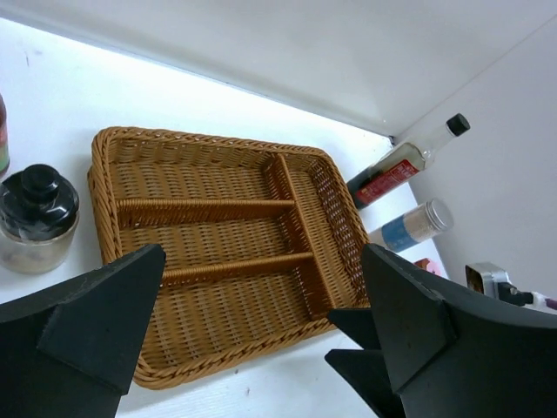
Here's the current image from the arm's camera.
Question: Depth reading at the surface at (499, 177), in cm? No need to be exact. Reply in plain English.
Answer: Around 75cm.

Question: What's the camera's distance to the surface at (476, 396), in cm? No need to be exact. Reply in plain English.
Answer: 7cm.

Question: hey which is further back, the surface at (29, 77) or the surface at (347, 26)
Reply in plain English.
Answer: The surface at (347, 26) is the farther one.

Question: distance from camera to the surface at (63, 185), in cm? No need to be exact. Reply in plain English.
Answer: 28cm from the camera.

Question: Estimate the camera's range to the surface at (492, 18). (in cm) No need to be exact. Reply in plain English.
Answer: 66cm or so.

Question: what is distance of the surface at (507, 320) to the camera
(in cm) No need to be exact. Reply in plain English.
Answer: About 6cm.

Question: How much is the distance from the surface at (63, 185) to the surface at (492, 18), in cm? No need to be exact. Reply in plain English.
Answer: My estimate is 80cm.

